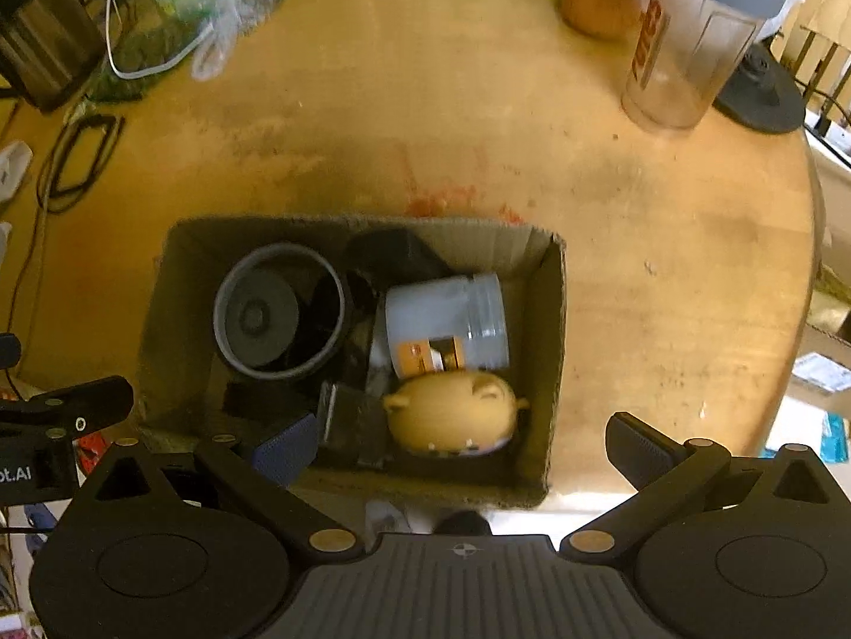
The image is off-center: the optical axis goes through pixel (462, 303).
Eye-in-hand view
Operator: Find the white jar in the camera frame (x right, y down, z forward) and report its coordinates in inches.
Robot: (-0.4, 0.3, 9.0)
